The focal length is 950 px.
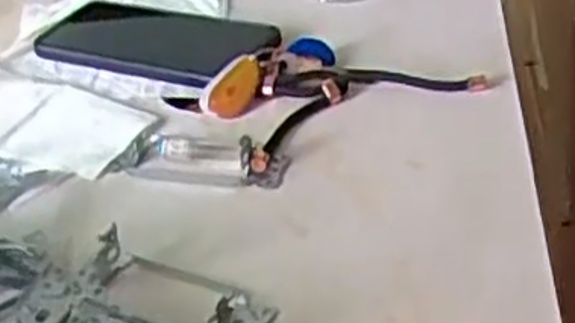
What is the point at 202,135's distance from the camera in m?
0.550

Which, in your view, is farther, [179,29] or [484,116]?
[179,29]

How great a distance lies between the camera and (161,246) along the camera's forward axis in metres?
0.470

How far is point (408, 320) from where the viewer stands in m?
0.414

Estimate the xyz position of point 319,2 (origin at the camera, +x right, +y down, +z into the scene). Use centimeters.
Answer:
(2.3, -11.4, 68.3)

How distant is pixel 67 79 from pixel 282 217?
0.214m

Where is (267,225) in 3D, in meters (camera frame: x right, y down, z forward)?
(-0.010, 0.032, 0.481)

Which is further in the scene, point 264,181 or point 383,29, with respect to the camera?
point 383,29

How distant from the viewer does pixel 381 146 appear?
52.2cm

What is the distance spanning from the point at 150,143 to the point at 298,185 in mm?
97

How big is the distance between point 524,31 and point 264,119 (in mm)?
673

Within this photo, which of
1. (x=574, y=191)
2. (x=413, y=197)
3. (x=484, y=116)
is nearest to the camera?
(x=413, y=197)

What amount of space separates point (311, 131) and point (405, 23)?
0.165m

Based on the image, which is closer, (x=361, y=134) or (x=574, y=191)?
(x=361, y=134)

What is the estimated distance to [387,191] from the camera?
49.5 centimetres

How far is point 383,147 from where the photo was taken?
521 mm

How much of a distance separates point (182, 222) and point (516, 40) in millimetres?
764

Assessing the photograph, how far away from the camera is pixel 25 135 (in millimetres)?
567

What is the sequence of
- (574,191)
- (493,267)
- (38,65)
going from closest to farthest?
(493,267) < (38,65) < (574,191)

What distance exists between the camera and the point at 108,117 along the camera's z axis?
576 mm

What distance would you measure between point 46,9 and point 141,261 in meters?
0.321

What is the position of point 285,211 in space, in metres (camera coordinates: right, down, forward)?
(-0.001, 0.026, 0.489)

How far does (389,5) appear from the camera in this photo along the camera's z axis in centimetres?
67.7
